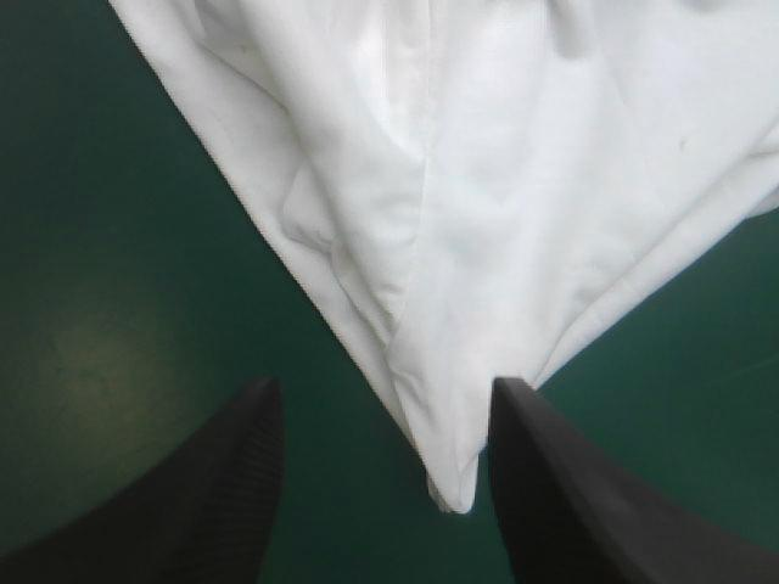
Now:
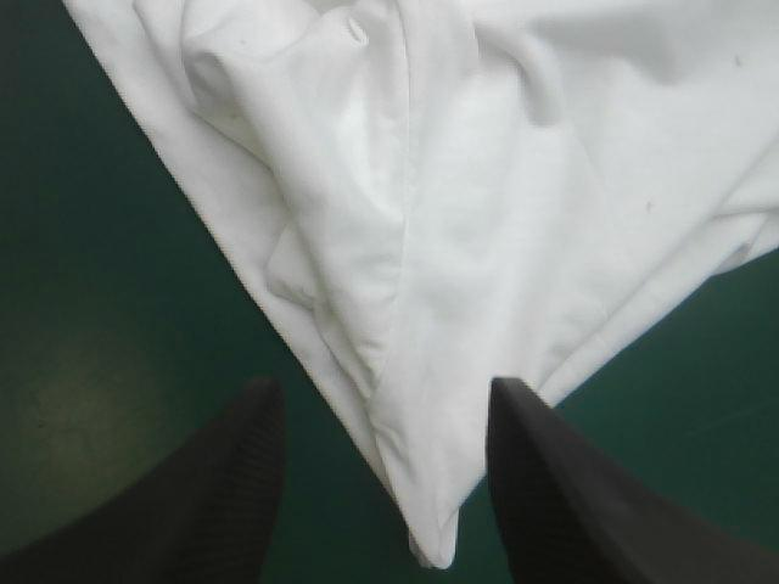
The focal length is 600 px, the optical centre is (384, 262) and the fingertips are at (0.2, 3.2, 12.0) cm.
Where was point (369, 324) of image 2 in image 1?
[388, 266]
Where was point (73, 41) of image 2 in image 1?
out of view
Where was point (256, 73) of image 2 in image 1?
out of view
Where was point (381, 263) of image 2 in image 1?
[400, 203]
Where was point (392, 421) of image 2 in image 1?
[411, 366]
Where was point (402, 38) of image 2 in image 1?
out of view
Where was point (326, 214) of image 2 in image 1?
[343, 151]
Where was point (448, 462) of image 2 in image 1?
[469, 407]
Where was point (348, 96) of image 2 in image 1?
[365, 21]
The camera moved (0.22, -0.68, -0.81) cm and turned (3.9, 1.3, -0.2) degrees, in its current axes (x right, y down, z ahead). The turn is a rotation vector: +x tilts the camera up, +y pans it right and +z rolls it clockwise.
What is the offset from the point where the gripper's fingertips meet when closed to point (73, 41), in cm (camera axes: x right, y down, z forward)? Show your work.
In image 1: out of view, so can't triangulate
Depth by eye ≈ 23.8 cm
Right of the camera ≈ -12.2 cm
Down from the camera ≈ -8.6 cm
Offset = (right, down, depth) - fingertips = (-12.2, -8.6, 23.8) - (0.2, 3.2, 12.0) = (-12.4, -11.8, 11.8) cm
If I closed now, would that point be between the fingertips? no
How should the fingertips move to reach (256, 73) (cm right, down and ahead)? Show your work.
In image 1: out of view, so can't triangulate
Depth by eye ≈ 20.3 cm
Right of the camera = (x - centre x) · depth / focal length = (256 - 384) · 20.3 / 600 = -4.3 cm
Down from the camera = (y - centre y) · depth / focal length = (73 - 262) · 20.3 / 600 = -6.4 cm
Offset = (right, down, depth) - fingertips = (-4.3, -6.4, 20.3) - (0.2, 3.2, 12.0) = (-4.5, -9.6, 8.3) cm
If I closed now, would that point be between the fingertips? no
